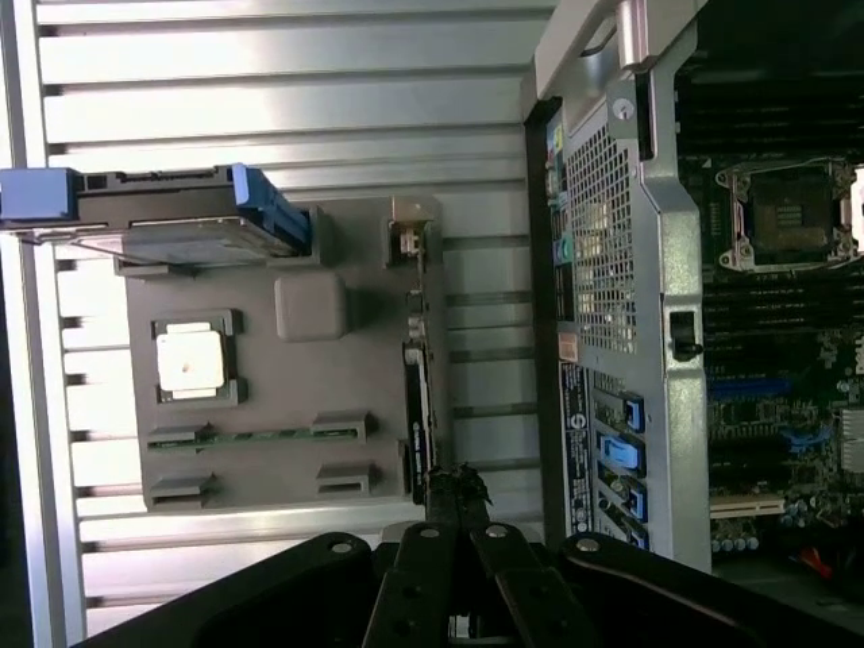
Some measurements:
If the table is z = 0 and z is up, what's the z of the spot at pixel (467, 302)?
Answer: Its height is 0.0 centimeters.
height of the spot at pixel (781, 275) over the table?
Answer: It's 1.9 centimeters up.
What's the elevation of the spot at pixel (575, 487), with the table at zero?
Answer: Its height is 1.7 centimeters.
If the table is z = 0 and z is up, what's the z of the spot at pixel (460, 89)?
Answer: Its height is 0.0 centimeters.
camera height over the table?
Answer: The camera is at 37.5 centimeters.
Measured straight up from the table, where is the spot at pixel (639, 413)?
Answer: It's 14.7 centimeters up.
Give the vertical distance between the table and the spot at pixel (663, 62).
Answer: It's 15.4 centimeters up.
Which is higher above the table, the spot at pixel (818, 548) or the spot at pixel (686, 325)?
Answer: The spot at pixel (686, 325) is higher.
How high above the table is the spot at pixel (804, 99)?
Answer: It's 2.0 centimeters up.
